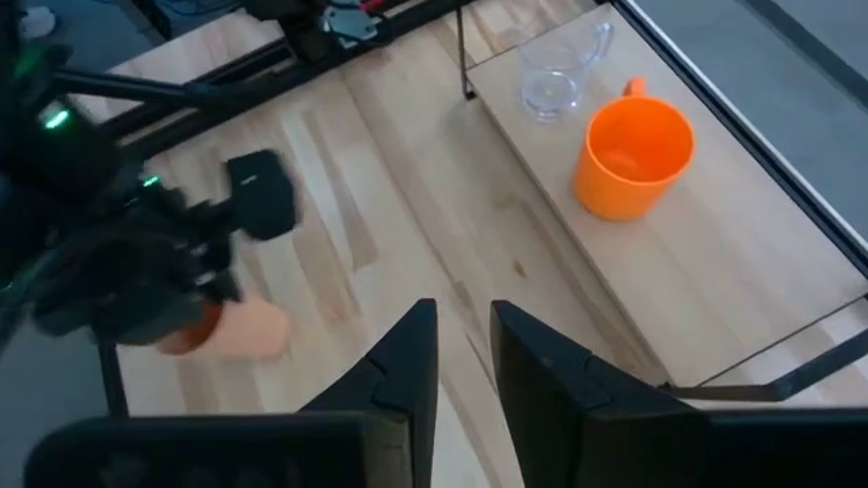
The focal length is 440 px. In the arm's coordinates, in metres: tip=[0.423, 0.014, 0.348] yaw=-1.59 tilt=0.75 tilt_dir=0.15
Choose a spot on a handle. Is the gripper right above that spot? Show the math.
Handle: pixel (634, 90)
Going straight down, the gripper lands at: (500, 392)
Error right in the image: about 0.135 m
Error up in the image: about 0.249 m
Image right, in the arm's axes = (cos(yaw), sin(yaw)) = (cos(-1.59), sin(-1.59)) = (-0.019, -1.000)
Image up, in the arm's axes = (-sin(yaw), cos(yaw)) = (1.000, -0.019)
Move = error right * image right + error up * image up = 0.135 * (-0.019, -1.000) + 0.249 * (1.000, -0.019) = (0.246, -0.140) m
New position = tip + move = (0.423, 0.014) + (0.246, -0.140) = (0.669, -0.126) m
Length of the move = sqrt(0.246^2 + (-0.140)^2) = 0.283 m
Lined up (within 0.02 m)? 0.283 >= 0.02, so no
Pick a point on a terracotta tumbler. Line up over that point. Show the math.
Terracotta tumbler: pixel (242, 330)
Going straight down, the gripper lands at: (500, 392)
Error right in the image: about -0.224 m
Error up in the image: about 0.050 m
Image right, in the arm's axes = (cos(yaw), sin(yaw)) = (cos(-1.59), sin(-1.59)) = (-0.019, -1.000)
Image up, in the arm's axes = (-sin(yaw), cos(yaw)) = (1.000, -0.019)
Move = error right * image right + error up * image up = -0.224 * (-0.019, -1.000) + 0.050 * (1.000, -0.019) = (0.054, 0.223) m
New position = tip + move = (0.423, 0.014) + (0.054, 0.223) = (0.477, 0.237) m
Length of the move = sqrt(0.054^2 + 0.223^2) = 0.229 m
Lined up already (within 0.02 m)? 0.229 >= 0.02, so no
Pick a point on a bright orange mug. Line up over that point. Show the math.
Bright orange mug: pixel (638, 148)
Going straight down, the gripper lands at: (500, 392)
Error right in the image: about 0.141 m
Error up in the image: about 0.211 m
Image right, in the arm's axes = (cos(yaw), sin(yaw)) = (cos(-1.59), sin(-1.59)) = (-0.019, -1.000)
Image up, in the arm's axes = (-sin(yaw), cos(yaw)) = (1.000, -0.019)
Move = error right * image right + error up * image up = 0.141 * (-0.019, -1.000) + 0.211 * (1.000, -0.019) = (0.208, -0.145) m
New position = tip + move = (0.423, 0.014) + (0.208, -0.145) = (0.631, -0.131) m
Length of the move = sqrt(0.208^2 + (-0.145)^2) = 0.254 m
Lined up already (within 0.02 m)? 0.254 >= 0.02, so no
